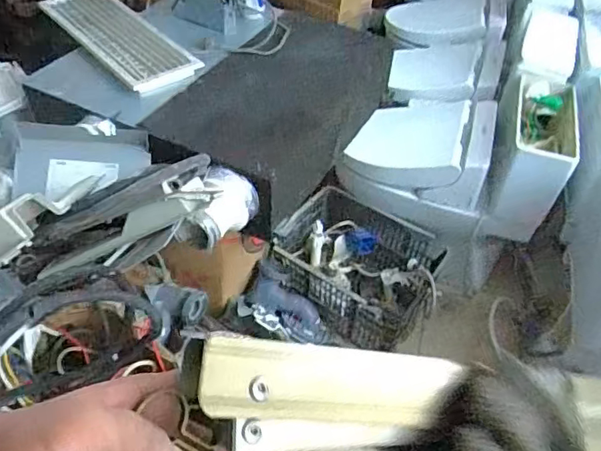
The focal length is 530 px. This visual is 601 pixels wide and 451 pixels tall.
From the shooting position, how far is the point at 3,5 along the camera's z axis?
6.745 ft

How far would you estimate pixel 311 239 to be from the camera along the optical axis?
186.8 cm

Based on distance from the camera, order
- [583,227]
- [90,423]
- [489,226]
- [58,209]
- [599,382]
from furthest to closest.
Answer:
[489,226]
[583,227]
[58,209]
[599,382]
[90,423]

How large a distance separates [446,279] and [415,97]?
0.680 metres

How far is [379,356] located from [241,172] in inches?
41.36

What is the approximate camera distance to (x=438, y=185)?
1.675 meters

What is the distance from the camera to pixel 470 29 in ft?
7.762

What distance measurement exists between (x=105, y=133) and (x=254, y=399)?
1.294m

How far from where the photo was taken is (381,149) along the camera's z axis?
1767mm

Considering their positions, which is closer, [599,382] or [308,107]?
[599,382]

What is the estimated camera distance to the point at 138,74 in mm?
1652

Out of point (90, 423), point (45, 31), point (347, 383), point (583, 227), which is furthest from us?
point (45, 31)

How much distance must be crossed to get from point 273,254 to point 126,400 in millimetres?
1505

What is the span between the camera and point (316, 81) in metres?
1.768

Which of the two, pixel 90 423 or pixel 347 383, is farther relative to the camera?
pixel 347 383

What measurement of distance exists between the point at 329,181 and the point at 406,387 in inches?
57.56

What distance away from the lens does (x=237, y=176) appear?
1.332 metres

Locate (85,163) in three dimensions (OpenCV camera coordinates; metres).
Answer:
(-0.576, -0.167, 1.421)

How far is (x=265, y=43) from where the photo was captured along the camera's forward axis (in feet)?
5.632

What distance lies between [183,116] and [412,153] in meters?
0.726

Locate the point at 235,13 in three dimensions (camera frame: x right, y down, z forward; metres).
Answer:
(-0.226, -0.742, 1.857)

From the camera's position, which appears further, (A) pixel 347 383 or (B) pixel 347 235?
(B) pixel 347 235

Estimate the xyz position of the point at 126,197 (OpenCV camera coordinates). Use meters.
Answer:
(-0.357, -0.058, 1.092)
